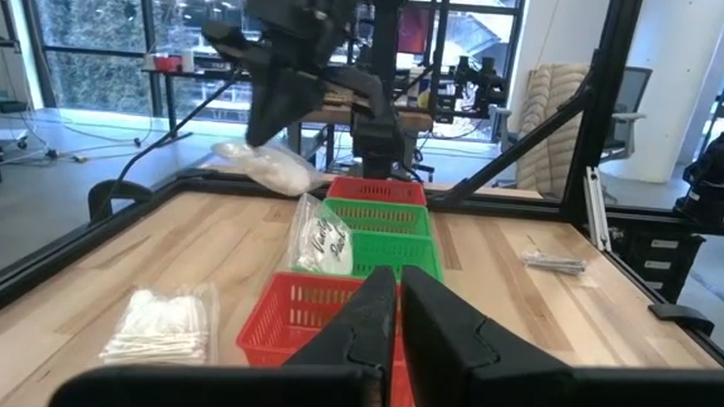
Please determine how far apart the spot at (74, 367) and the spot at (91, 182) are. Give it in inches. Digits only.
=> 133.1
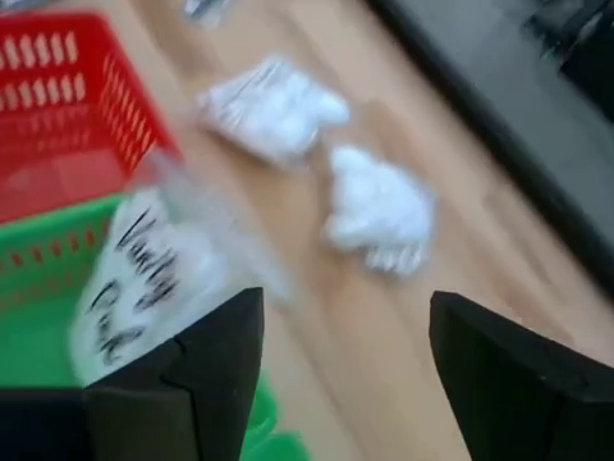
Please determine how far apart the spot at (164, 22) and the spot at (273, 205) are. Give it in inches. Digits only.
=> 6.8
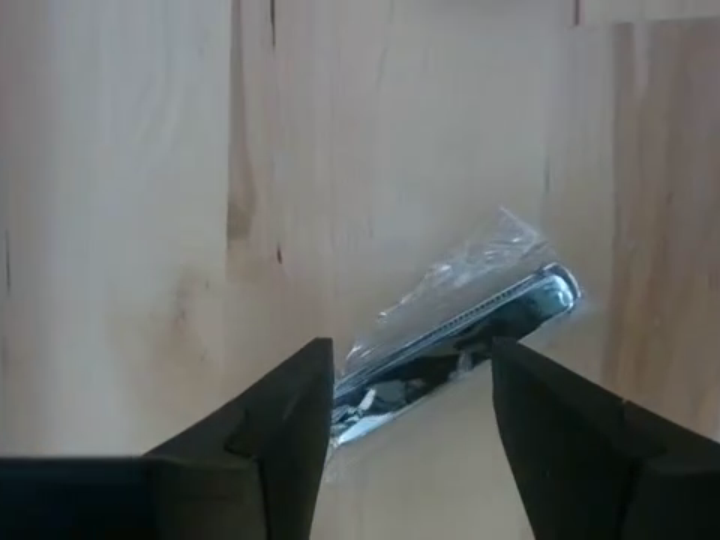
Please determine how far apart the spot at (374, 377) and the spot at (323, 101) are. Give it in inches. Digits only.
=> 3.0
